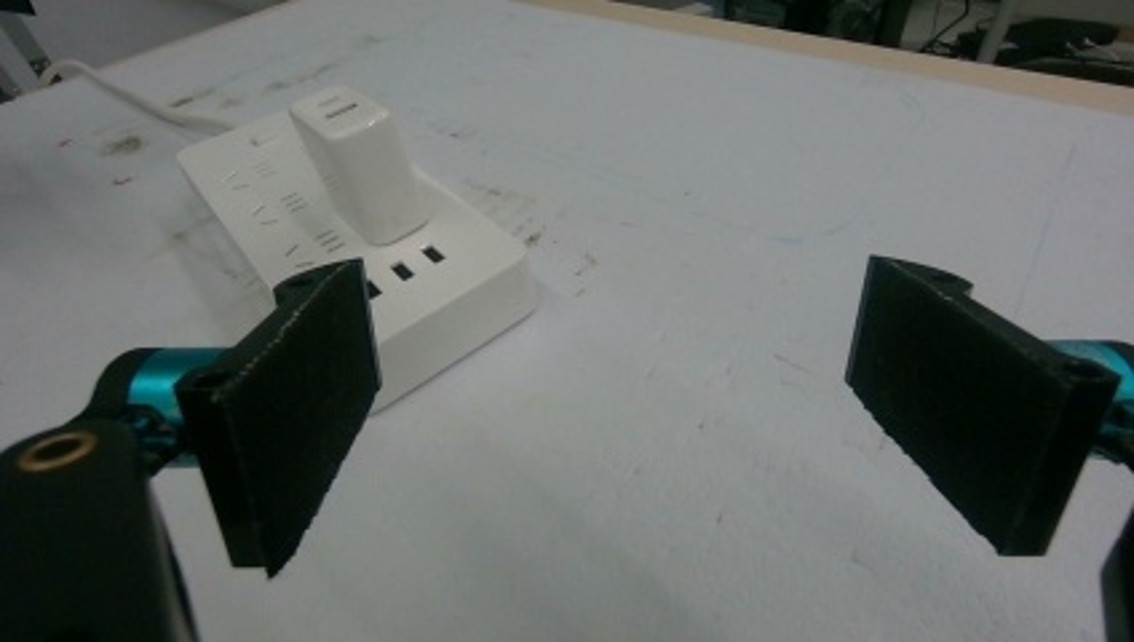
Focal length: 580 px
length the white charger plug at 349,132 please
Use cm. close to 6.4 centimeters
Quick one: depth of the white charger plug at 349,132? Use cm. Looks like 20.4 centimeters.
The power strip at 450,276 is how far from the camera? Use cm. I'd say 21.8 centimeters.
